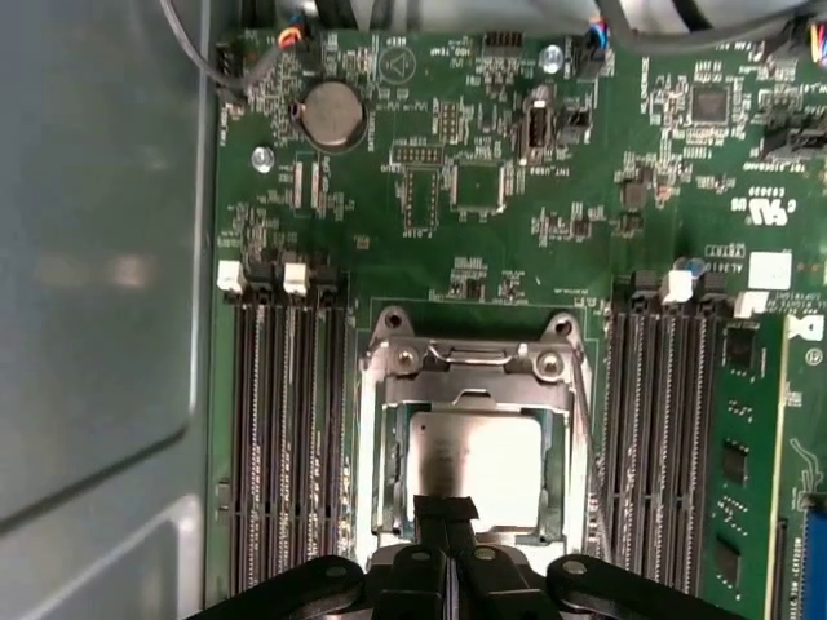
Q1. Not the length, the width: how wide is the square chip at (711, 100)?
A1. Width-wise, the square chip at (711, 100) comes in at 1.2 centimetres.

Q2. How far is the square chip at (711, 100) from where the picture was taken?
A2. The camera sees the square chip at (711, 100) at a depth of 16.5 centimetres.

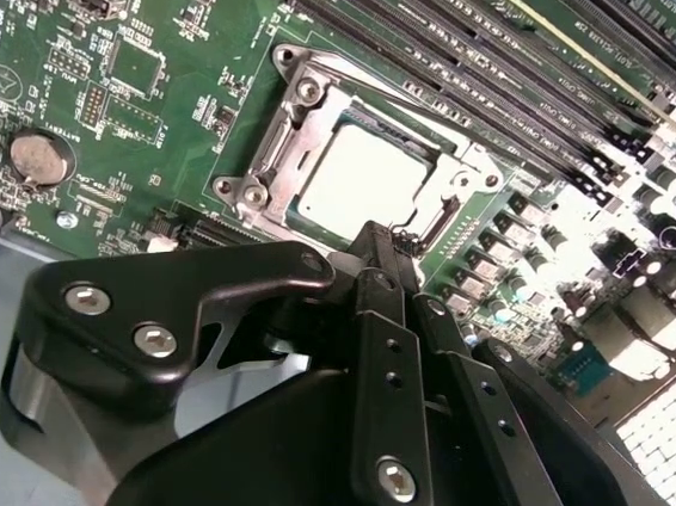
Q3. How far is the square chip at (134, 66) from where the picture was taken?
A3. The camera sees the square chip at (134, 66) at a depth of 16.8 centimetres.

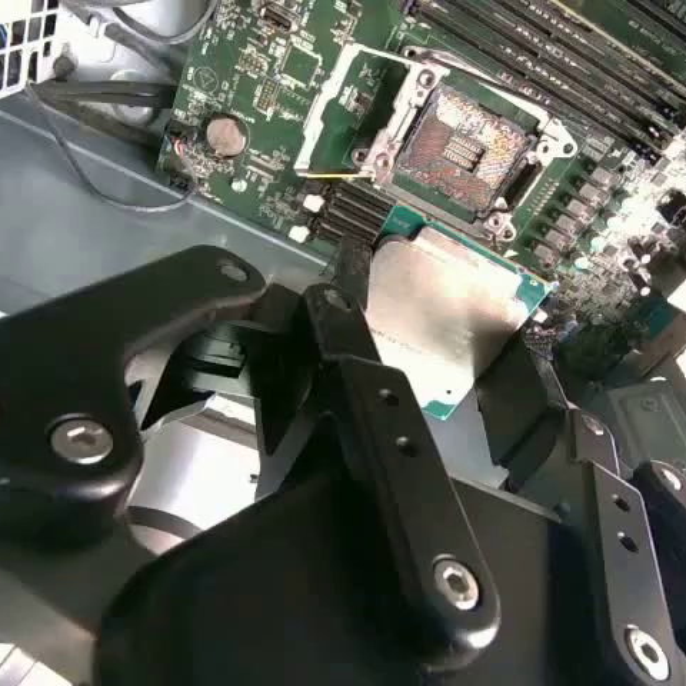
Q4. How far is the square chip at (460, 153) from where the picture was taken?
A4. The camera sees the square chip at (460, 153) at a depth of 29.8 centimetres.

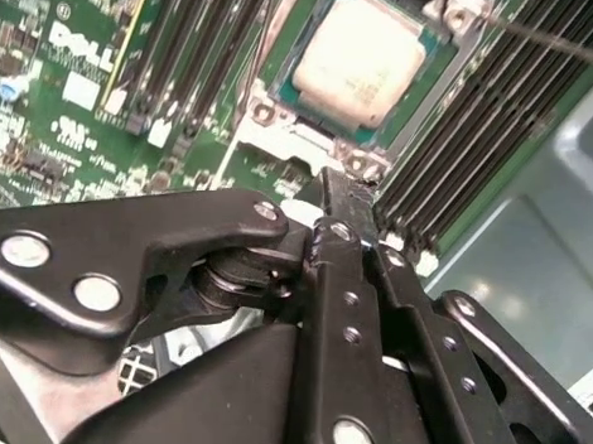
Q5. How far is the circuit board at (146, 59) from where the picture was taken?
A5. The camera sees the circuit board at (146, 59) at a depth of 20.0 centimetres.

